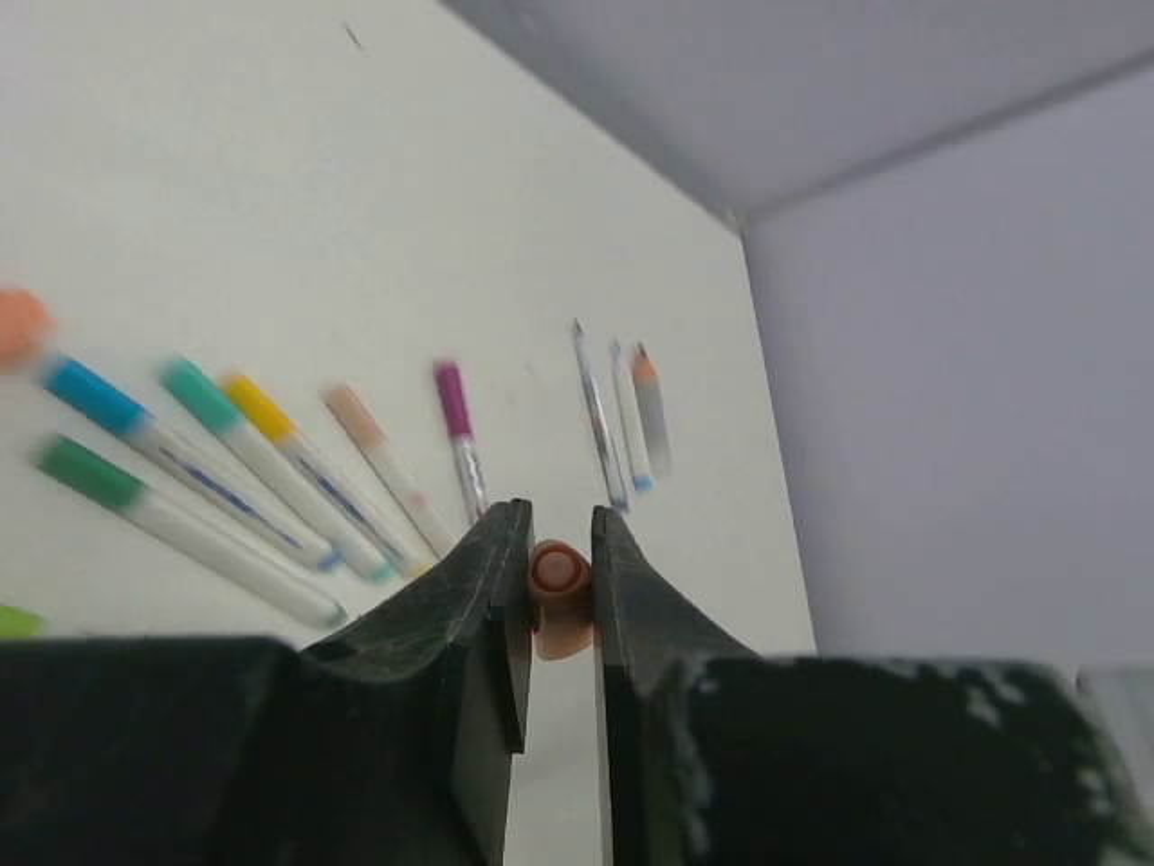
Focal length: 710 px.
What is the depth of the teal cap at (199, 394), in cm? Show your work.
True span ≈ 3.1 cm
Endpoints: (169, 364), (231, 427)
Span in the image = √((231 - 169)² + (427 - 364)²) = 88 px
Distance = focal length · true span / span in the image = 710 · 3.1 / 88 = 25.0 cm
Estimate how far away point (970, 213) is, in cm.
75.3
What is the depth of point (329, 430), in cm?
31.4
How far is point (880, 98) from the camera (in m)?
0.692
